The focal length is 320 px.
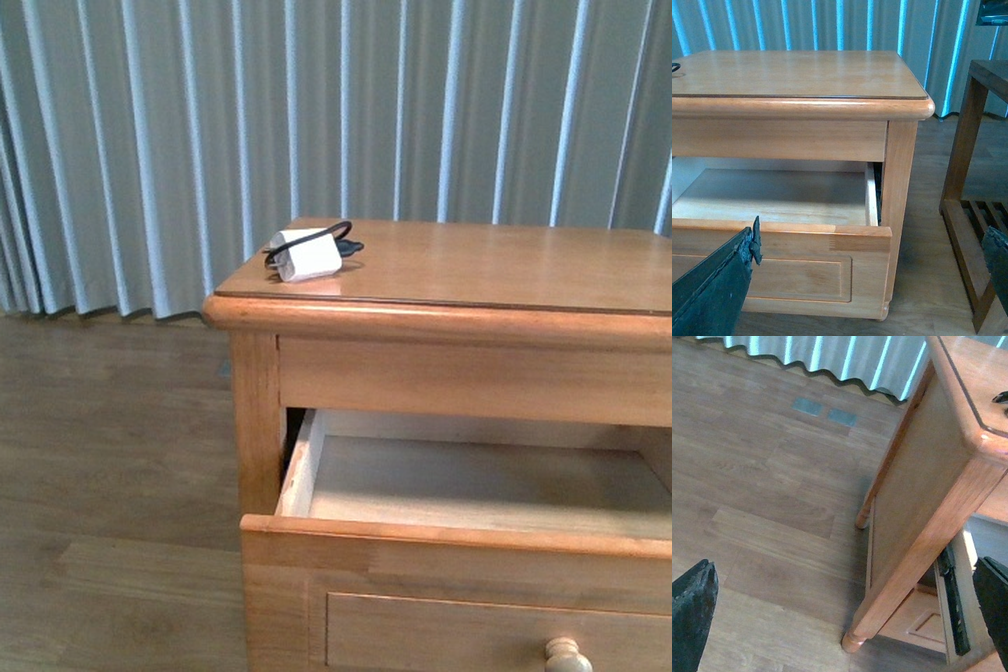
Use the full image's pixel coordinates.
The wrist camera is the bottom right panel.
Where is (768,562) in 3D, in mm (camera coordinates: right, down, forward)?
(-171, 140, 751)

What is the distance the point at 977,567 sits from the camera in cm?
10.4

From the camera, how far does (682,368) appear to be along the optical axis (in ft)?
4.699

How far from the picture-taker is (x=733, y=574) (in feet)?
2.295

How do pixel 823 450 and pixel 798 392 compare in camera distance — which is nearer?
pixel 823 450

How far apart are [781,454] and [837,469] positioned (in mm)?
204

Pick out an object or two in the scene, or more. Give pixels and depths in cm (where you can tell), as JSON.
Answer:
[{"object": "cabinet", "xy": [921, 480]}, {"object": "wood floor", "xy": [717, 480], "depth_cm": 92.0}]

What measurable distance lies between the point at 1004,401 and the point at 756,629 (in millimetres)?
561

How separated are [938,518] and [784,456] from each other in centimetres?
82.0

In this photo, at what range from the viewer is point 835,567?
79.5cm

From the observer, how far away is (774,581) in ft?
2.354

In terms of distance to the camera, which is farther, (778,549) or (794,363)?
(794,363)

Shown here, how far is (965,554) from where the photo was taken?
37.1 cm

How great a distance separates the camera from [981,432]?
0.293 metres

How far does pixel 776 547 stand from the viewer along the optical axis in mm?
794

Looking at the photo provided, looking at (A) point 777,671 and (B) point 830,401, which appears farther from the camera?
(B) point 830,401

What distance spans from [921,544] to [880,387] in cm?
152.8

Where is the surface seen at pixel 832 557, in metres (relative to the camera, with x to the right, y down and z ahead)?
(-0.020, 0.136, 0.820)
